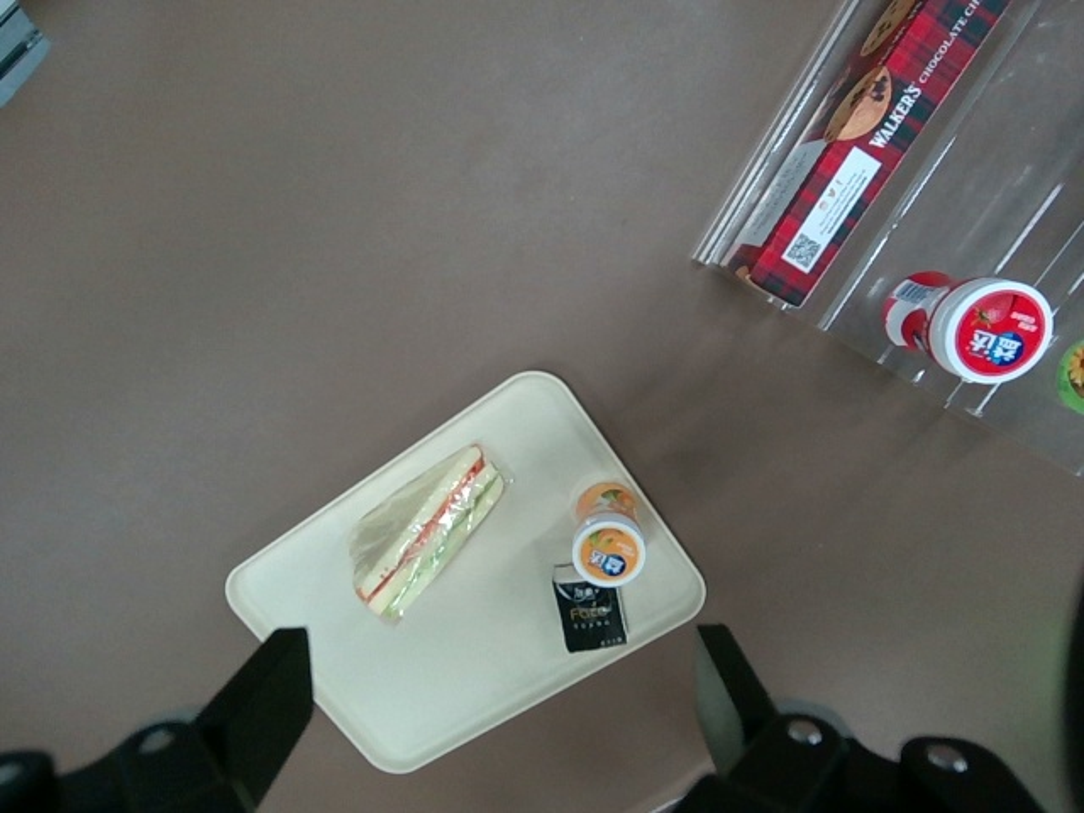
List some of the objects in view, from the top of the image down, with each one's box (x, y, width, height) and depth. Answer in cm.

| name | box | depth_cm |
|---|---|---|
| red plaid cookie box | [725, 0, 284, 305] | 41.1 |
| clear plastic tray | [696, 0, 388, 474] | 49.2 |
| red and white bottle | [882, 271, 172, 113] | 38.1 |
| white tray | [225, 371, 480, 401] | 60.1 |
| wrapped sandwich | [349, 445, 156, 175] | 55.4 |
| orange and white bottle | [572, 483, 75, 105] | 48.3 |

